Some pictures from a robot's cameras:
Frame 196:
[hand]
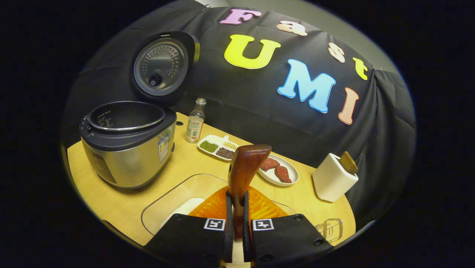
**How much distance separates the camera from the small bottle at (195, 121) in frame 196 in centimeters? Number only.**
43.3

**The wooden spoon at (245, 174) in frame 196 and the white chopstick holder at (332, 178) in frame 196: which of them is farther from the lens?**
white chopstick holder

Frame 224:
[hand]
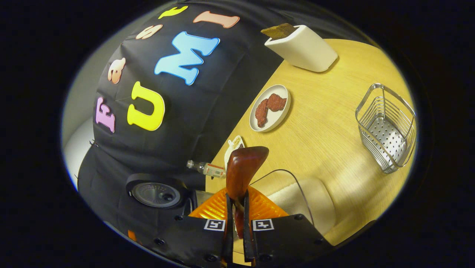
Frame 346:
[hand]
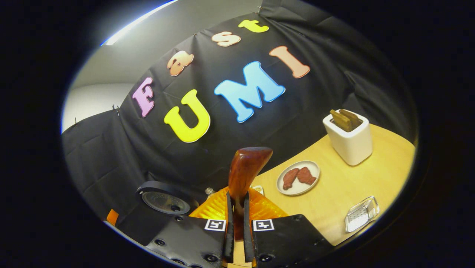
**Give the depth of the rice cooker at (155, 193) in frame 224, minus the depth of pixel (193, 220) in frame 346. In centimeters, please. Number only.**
24.2

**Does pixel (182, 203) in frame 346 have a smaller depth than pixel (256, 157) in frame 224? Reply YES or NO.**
NO

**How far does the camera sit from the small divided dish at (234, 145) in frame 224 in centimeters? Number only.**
59.4

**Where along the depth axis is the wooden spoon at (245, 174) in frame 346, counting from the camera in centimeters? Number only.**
9.6

